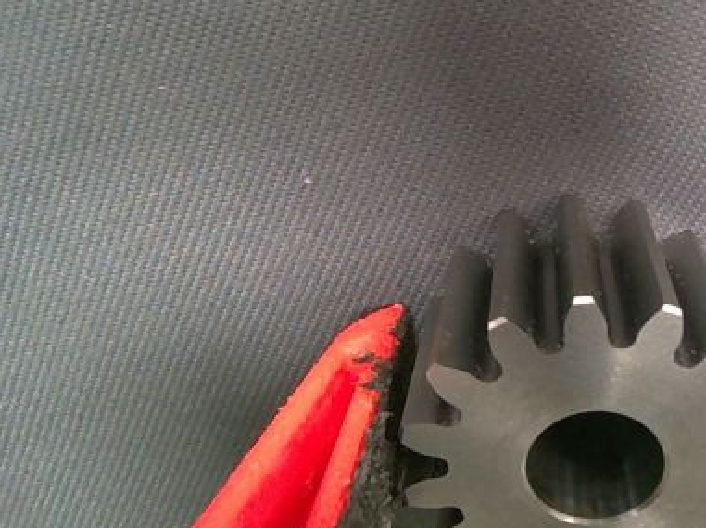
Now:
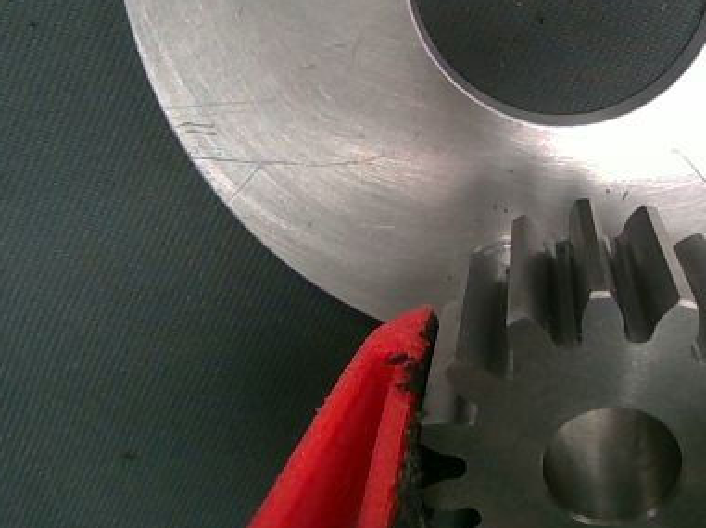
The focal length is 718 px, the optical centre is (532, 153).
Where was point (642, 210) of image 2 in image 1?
on the gripper
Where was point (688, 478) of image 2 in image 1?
on the gripper
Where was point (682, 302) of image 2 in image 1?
on the gripper
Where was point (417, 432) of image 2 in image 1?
on the gripper
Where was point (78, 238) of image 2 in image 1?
out of view
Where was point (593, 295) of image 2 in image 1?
on the gripper
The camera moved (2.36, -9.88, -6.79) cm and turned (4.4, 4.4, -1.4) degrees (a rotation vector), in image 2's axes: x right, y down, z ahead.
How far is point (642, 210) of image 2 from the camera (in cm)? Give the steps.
Same point in image 1: it moves with the camera, so can't triangulate
Estimated depth ≈ 9.1 cm
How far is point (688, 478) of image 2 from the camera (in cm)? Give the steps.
Same point in image 1: it moves with the camera, so can't triangulate
Estimated depth ≈ 7.6 cm
